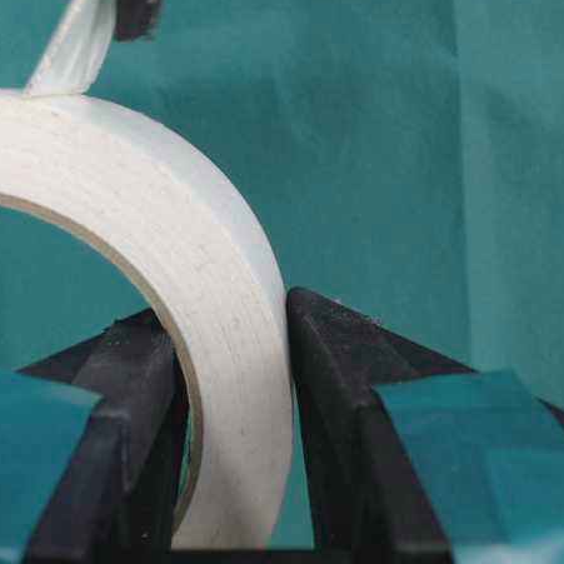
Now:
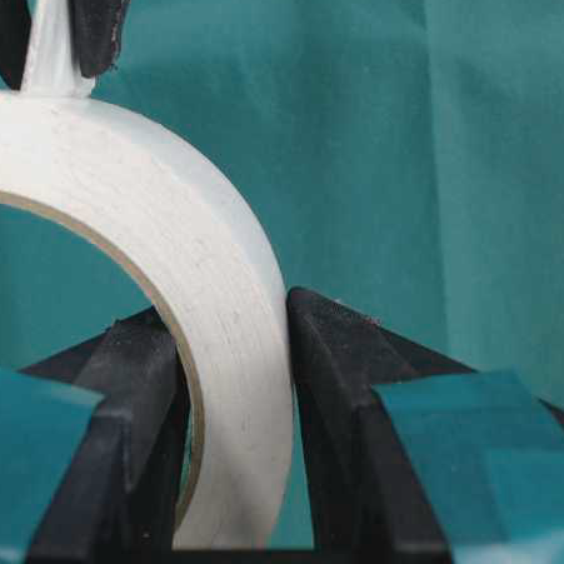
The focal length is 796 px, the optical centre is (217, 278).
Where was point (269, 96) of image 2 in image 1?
[303, 118]
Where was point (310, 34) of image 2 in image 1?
[345, 59]
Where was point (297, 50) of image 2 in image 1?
[331, 74]
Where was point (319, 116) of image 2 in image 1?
[351, 139]
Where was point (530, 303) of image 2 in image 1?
[553, 325]
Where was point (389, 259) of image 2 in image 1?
[416, 279]
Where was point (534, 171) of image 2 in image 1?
[559, 197]
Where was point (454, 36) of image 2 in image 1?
[484, 65]
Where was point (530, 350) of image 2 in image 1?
[552, 372]
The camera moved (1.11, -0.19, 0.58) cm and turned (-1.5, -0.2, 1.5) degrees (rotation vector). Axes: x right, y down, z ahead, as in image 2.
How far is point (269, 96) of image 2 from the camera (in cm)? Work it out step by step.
In image 1: (303, 118)
Lens distortion: small
With the camera's turn undone = (303, 118) rotated by (1.5, 0.2, -1.5) degrees = (302, 94)
Parallax in x = 302 - 269 = 33 px
Pixels from centre = 302 - 217 = 85 px
Depth = (focal length * move right - pixels from centre * move ahead) / parallax = (796 * 1.11 - 85 * 0.58) / 33 = (883.56 - 49.3) / 33 = 834.26 / 33 = 25.3 cm
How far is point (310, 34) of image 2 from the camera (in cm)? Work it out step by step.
In image 1: (345, 59)
Lens distortion: small
With the camera's turn undone = (345, 59) rotated by (1.5, 0.2, -1.5) degrees = (343, 33)
Parallax in x = 343 - 310 = 33 px
Pixels from centre = 343 - 217 = 126 px
Depth = (focal length * move right - pixels from centre * move ahead) / parallax = (796 * 1.11 - 126 * 0.58) / 33 = (883.56 - 73.08) / 33 = 810.48 / 33 = 24.6 cm
